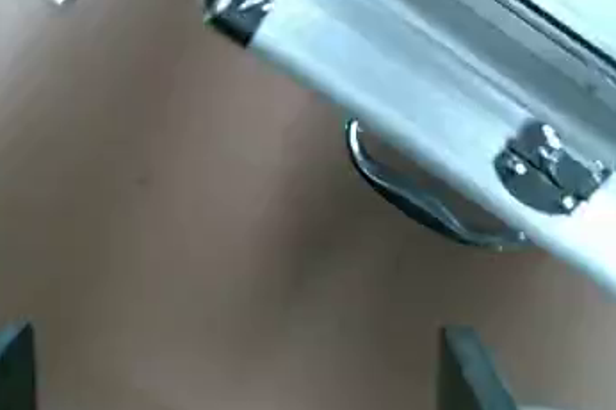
L/R of the kit located at (506, 122) w.r.t. gripper: Right
forward reach from the fingertips to the kit located at (506, 122): 7 centimetres
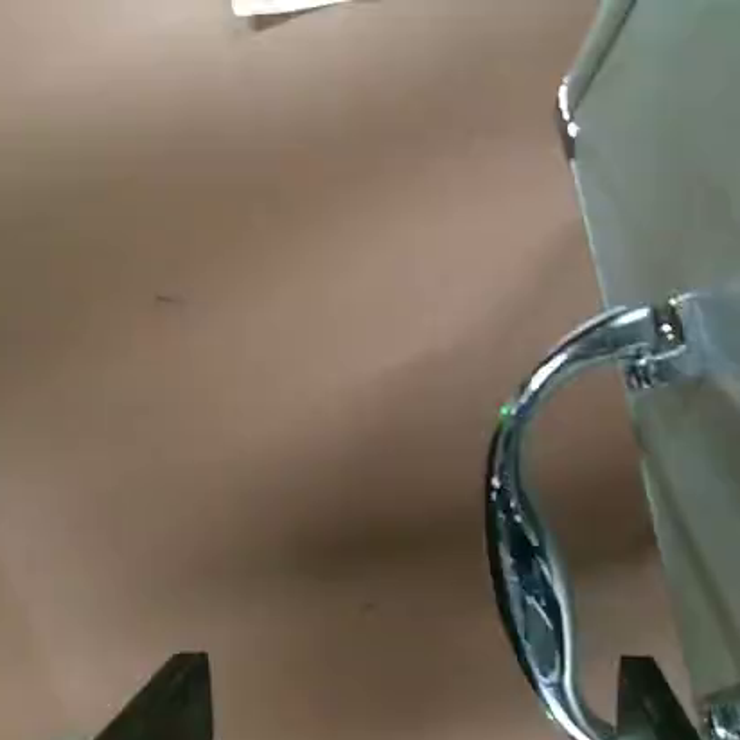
L/R of the handle located at (527, 557) w.r.t. gripper: Right
forward reach from the fingertips to the handle located at (527, 557): 2 centimetres
